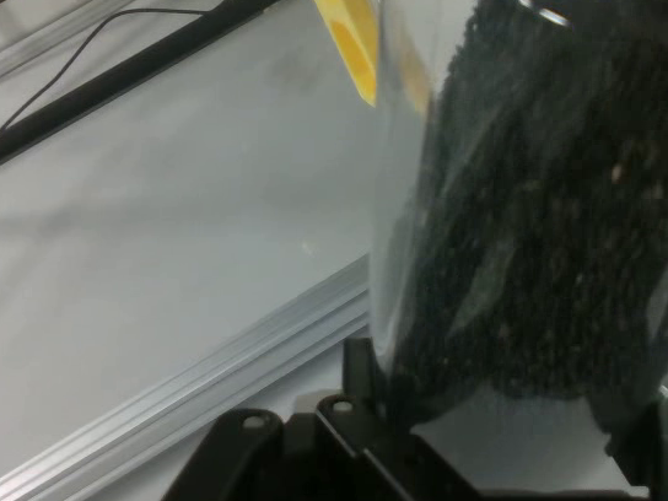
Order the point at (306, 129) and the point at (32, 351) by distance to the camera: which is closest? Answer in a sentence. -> The point at (32, 351) sits closer.
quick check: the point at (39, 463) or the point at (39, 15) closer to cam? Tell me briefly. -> Looks like the point at (39, 463).
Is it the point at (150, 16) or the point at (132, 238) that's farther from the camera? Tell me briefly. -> Probably the point at (150, 16).
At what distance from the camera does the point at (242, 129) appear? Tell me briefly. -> Approximately 138 centimetres.
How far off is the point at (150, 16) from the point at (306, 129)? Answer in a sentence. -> My estimate is 55 centimetres.
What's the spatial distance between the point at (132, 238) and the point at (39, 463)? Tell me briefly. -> Somewhere around 42 centimetres.
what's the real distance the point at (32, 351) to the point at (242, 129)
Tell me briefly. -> 53 centimetres or so.
